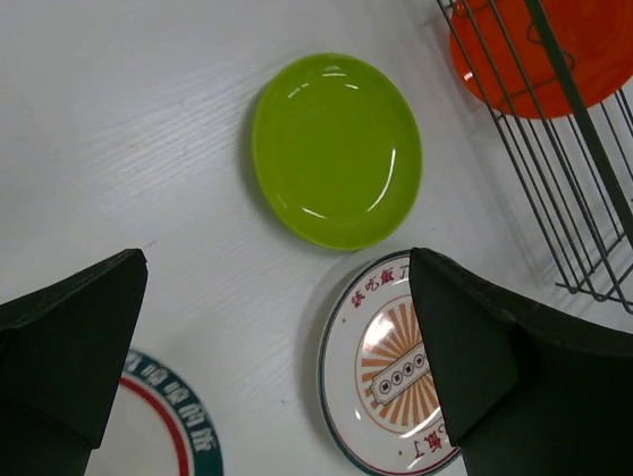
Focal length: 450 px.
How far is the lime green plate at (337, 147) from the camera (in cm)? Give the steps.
Physical size ~ 14.9 cm
Edges: (337, 55), (337, 248)
Size in the image = 248 - 55 = 193 px
Distance = focal length * physical size / size in the image = 450 * 14.9 / 193 = 34.7 cm
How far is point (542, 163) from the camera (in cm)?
46.1
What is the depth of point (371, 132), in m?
0.36
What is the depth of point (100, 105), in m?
0.28
